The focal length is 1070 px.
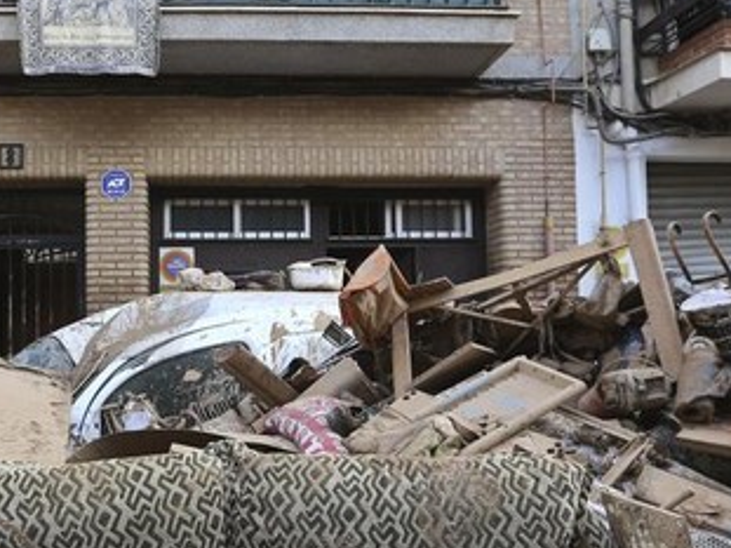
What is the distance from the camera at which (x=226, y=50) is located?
9040 millimetres

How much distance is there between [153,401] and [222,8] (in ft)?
12.3

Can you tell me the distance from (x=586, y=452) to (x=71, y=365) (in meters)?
3.32

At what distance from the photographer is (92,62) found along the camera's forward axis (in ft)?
28.1

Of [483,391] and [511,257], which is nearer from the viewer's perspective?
[483,391]

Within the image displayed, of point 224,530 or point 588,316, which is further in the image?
point 588,316

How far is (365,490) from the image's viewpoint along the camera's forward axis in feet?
8.19

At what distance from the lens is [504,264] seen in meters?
9.94

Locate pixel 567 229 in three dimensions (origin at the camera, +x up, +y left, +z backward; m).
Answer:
(0.42, -1.81, -10.12)

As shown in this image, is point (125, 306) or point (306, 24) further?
point (306, 24)

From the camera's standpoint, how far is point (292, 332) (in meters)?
6.95

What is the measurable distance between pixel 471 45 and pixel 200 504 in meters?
7.37

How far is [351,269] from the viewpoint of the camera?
10.1 m

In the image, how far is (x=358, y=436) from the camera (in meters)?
5.21

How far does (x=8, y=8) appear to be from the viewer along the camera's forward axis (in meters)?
8.52

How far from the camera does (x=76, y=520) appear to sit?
2.31 m

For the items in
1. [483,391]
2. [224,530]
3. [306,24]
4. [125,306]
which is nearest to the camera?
[224,530]

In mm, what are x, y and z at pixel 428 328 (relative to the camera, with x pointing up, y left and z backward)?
(-326, -373, -6677)

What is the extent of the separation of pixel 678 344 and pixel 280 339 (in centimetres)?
241

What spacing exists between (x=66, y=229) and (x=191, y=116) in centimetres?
159

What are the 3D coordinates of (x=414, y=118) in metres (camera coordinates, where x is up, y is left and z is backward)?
(1.42, -0.44, -9.90)

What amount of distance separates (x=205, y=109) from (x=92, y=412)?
4.00 m

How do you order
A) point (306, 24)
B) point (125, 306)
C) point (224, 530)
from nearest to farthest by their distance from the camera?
point (224, 530)
point (125, 306)
point (306, 24)
